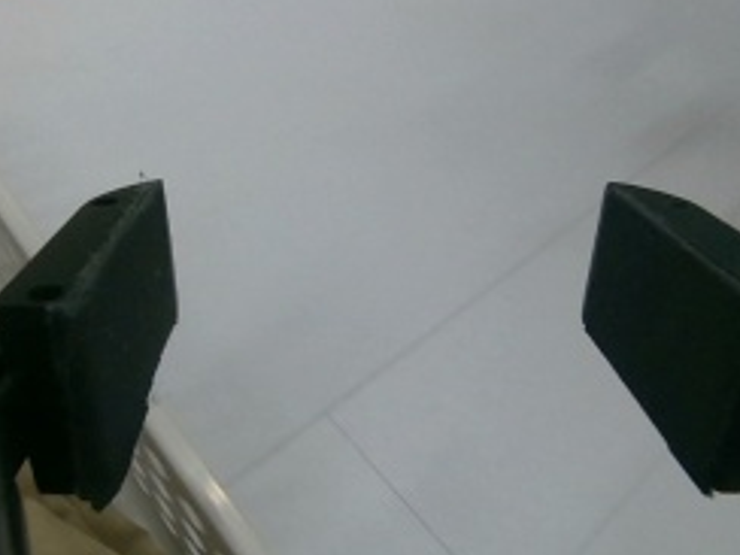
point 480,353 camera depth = 26.2 centimetres.
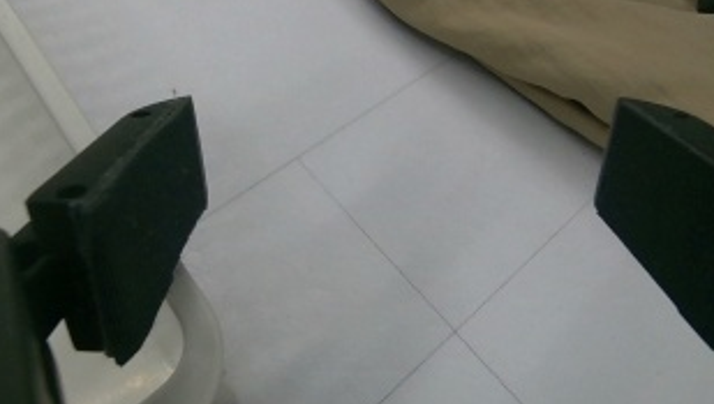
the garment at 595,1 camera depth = 22.4 centimetres.
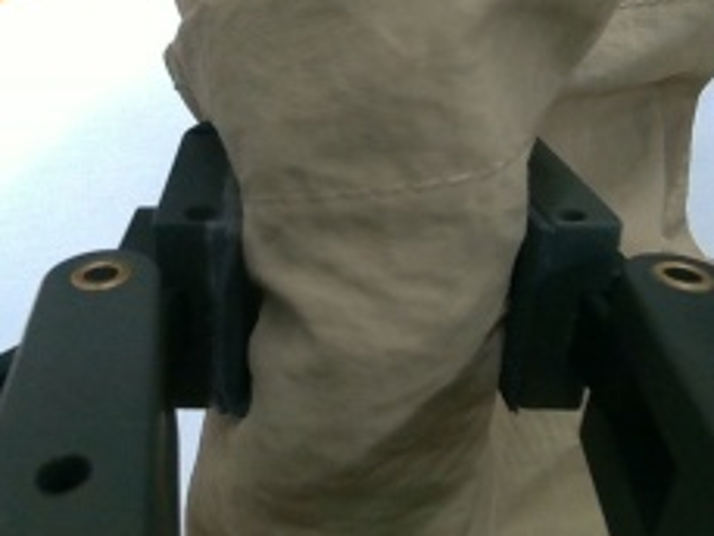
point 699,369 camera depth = 6.7 centimetres.
